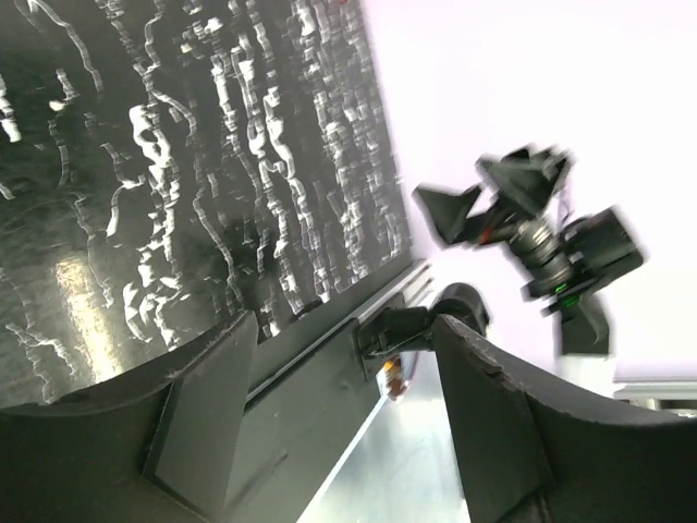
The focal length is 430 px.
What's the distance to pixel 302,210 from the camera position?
Looks like 47.6cm.
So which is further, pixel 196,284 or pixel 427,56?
I'd go with pixel 427,56.
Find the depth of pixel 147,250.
Roughly 28.5cm from the viewpoint.
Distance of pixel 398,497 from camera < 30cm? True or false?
false
